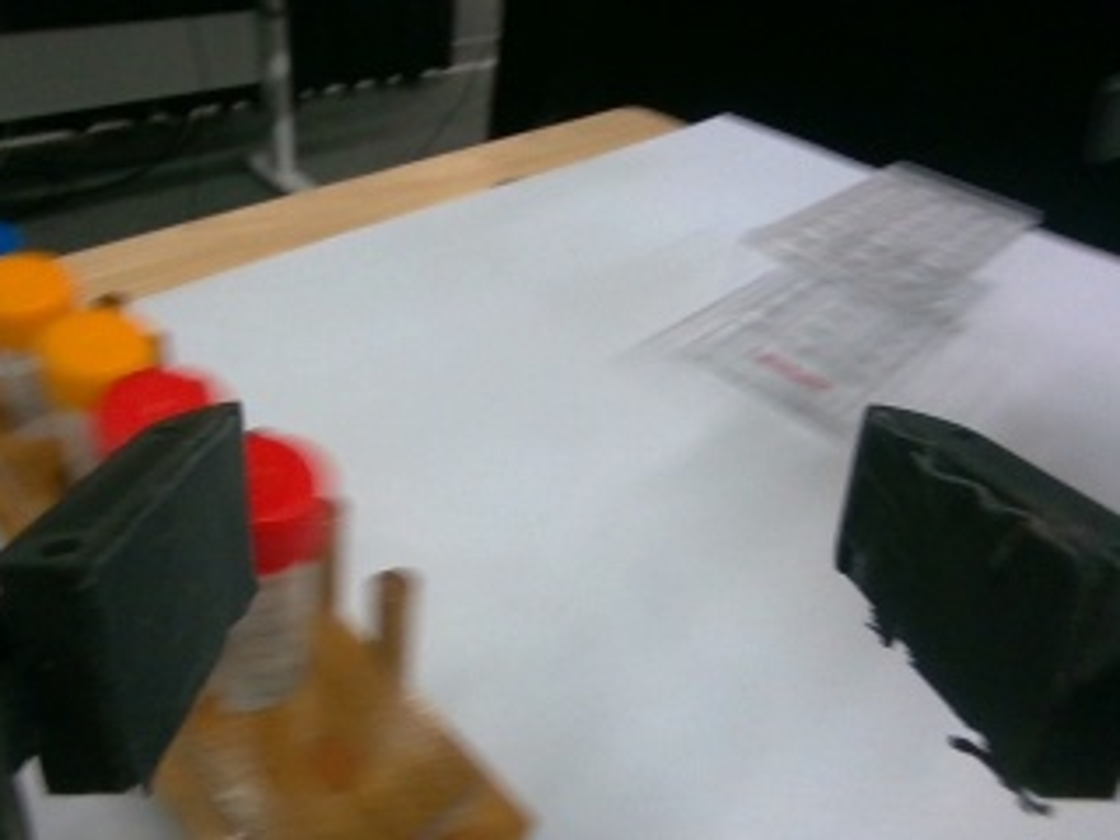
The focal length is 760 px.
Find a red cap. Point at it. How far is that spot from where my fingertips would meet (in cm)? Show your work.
Where the fingertips would meet: pixel (540, 471), depth ≈ 11.4 cm
Red cap: pixel (288, 516), depth ≈ 10.4 cm
Forward = object depth − fingertip depth = 10.4 − 11.4 = -1.0 cm
Right of the fingertips ≈ -3.5 cm
Down from the fingertips ≈ 0.5 cm
Total distance = √(forward² + right² + down²) = √((-1.0)² + (-3.5)² + 0.5²) = 3.7 cm
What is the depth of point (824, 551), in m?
0.295
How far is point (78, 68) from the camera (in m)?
1.504
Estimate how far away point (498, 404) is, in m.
0.344
